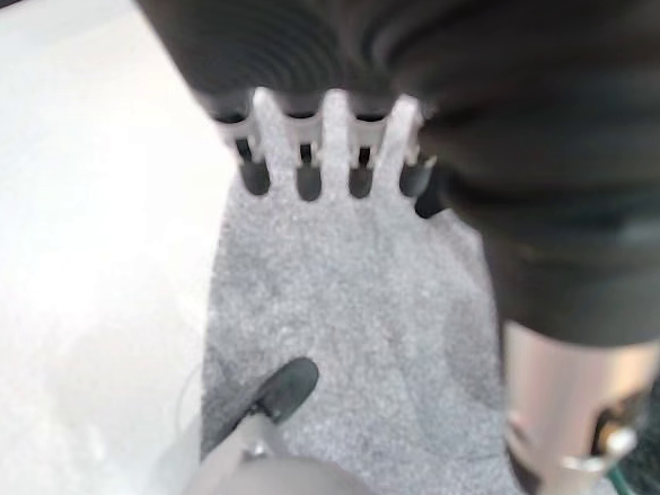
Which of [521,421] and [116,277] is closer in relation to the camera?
[521,421]

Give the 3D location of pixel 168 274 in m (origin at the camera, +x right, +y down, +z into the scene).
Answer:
(-0.307, 0.053, 0.675)

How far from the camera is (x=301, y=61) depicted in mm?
112

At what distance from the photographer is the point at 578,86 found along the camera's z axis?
0.079 meters

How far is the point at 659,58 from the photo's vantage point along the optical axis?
71mm

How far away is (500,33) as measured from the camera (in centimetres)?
8.2

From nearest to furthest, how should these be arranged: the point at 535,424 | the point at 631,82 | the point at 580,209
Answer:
the point at 631,82, the point at 580,209, the point at 535,424

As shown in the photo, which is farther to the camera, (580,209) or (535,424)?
(535,424)

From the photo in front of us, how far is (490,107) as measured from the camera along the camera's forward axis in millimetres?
93

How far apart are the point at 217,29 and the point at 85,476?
719 mm

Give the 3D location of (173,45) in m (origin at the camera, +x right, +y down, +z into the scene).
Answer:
(-0.064, -0.082, 0.153)

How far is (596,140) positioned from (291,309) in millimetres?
622

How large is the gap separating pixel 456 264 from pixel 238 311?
1.493 ft

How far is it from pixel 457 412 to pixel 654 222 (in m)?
0.645

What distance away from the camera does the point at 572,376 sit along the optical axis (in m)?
0.142

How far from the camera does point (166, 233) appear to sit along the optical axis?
0.704m

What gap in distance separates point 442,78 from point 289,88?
0.184 feet

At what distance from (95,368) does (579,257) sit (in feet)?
2.373

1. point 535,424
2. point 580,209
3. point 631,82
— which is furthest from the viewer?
point 535,424

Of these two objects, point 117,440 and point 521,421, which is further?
point 117,440

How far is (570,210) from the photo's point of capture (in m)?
0.098

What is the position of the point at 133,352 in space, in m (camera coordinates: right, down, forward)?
(-0.348, 0.187, 0.620)

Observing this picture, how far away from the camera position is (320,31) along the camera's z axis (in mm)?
98
